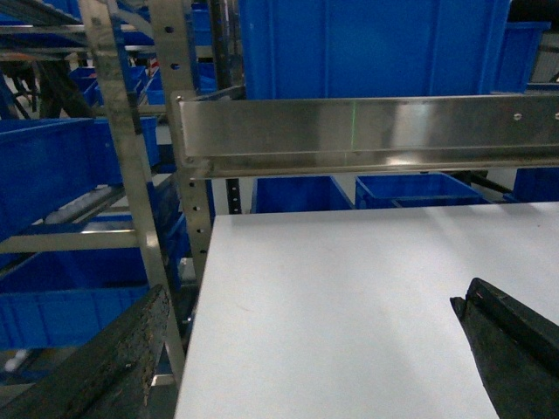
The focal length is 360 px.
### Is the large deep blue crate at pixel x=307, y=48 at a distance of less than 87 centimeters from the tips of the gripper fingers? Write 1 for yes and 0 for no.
1

